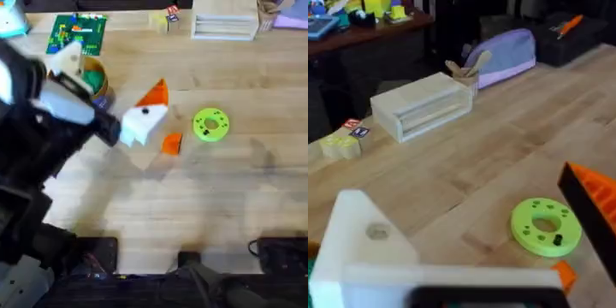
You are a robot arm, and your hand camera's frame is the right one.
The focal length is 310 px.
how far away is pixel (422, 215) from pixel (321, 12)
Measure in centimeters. roughly 165.2 cm
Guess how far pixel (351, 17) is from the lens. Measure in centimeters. roughly 157.0 cm
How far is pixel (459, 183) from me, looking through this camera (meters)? roughly 0.529 m
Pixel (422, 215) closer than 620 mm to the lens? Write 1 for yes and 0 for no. 1
